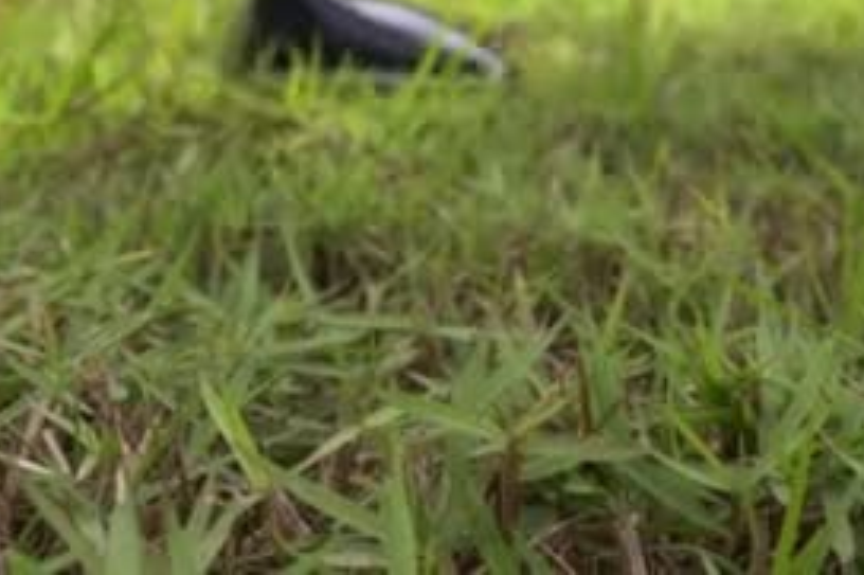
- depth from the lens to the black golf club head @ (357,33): 1.2 m.
